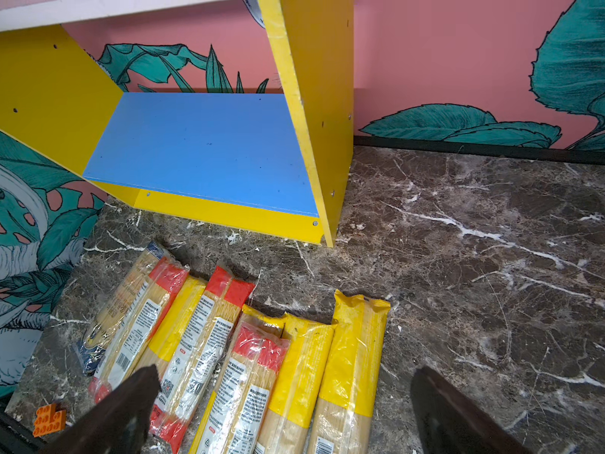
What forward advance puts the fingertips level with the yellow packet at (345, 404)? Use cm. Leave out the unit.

17.2

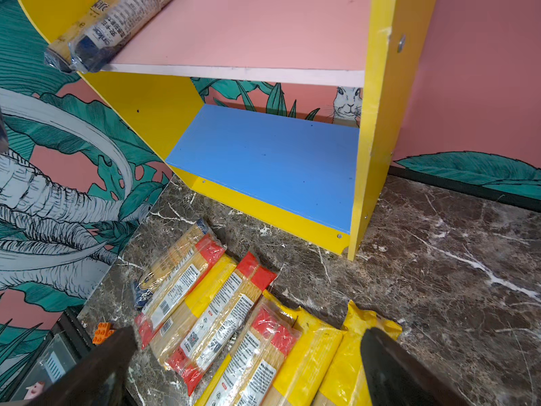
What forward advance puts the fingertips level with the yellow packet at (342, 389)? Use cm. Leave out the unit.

15.4

